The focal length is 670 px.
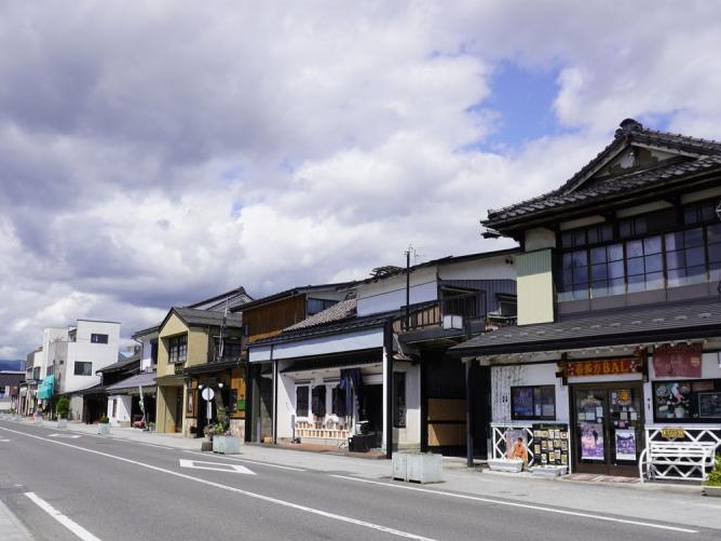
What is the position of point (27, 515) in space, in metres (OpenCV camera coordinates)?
(-5.30, 3.91, 10.73)

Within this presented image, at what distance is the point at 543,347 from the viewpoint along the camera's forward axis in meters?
17.3

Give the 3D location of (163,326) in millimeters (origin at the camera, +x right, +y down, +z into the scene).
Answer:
(-13777, 3968, 47476)

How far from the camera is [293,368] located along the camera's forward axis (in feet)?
101

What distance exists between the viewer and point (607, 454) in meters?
17.1

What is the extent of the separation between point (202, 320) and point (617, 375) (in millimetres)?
32728

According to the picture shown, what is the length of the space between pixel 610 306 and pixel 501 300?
8623 mm

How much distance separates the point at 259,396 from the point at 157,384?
1713 cm

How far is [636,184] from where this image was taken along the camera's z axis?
17357 millimetres

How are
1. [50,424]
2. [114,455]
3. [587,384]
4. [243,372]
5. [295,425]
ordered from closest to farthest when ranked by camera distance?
[587,384]
[114,455]
[295,425]
[243,372]
[50,424]

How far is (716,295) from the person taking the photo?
1630 cm

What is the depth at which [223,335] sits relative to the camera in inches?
1772

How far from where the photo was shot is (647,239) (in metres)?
17.9

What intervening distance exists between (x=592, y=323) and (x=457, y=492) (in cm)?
642

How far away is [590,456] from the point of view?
17.5 metres

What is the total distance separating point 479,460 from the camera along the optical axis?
22129mm

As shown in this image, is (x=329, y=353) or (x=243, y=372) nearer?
(x=329, y=353)

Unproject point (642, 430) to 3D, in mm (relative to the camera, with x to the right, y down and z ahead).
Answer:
(7010, 3974, 16456)

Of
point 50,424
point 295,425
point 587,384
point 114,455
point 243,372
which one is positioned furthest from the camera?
point 50,424

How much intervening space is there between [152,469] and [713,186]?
1643 cm

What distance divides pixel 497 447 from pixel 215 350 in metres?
28.5

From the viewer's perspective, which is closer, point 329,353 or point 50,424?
point 329,353

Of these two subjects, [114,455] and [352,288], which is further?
[352,288]
